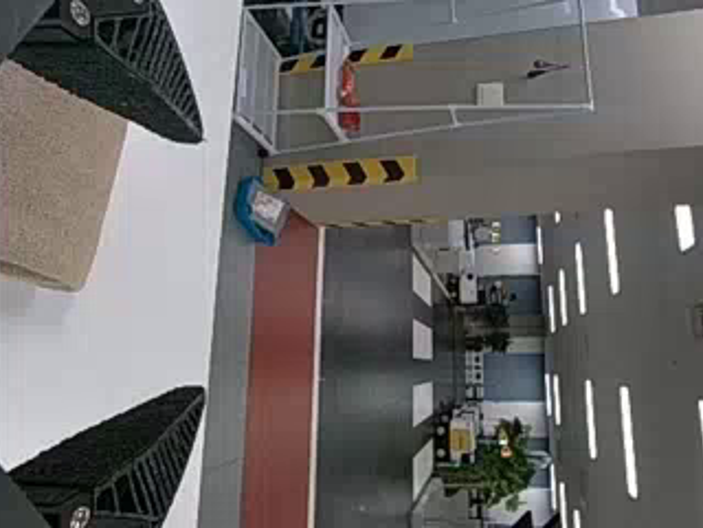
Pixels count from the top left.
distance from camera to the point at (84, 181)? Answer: 39 centimeters
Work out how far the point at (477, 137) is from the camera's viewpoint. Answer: 222 centimeters
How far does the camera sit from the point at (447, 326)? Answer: 1048 centimeters
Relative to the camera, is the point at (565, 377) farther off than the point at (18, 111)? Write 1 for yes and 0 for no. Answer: 1
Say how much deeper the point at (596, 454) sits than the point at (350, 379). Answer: 354 centimeters
